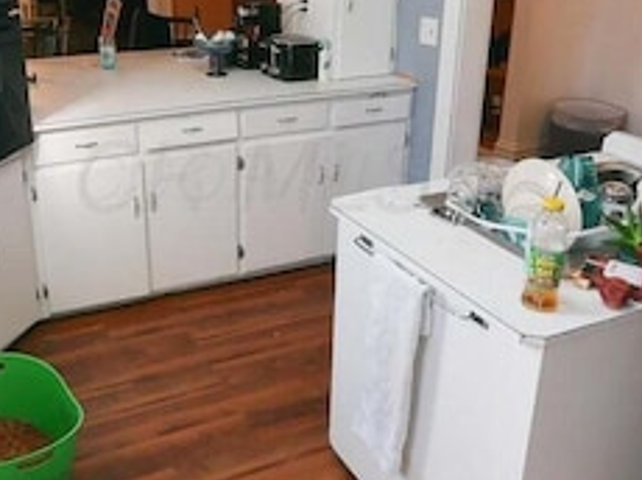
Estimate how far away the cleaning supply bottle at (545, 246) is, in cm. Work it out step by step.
Edges: (551, 195), (542, 311)
Actual size ≈ 23.0 cm
Size in pixels = √((551 − 542)² + (311 − 195)²) = 116 px
Focal length ≈ 720 px
Distance = focal length × actual size / size in pixels = 720 × 23.0 / 116 = 142.8 cm
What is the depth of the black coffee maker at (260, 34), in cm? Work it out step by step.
Edges: (258, 0), (258, 70)
Actual size ≈ 33.7 cm
Size in pixels = 70 − 0 = 70 px
Distance = focal length × actual size / size in pixels = 720 × 33.7 / 70 = 346.6 cm
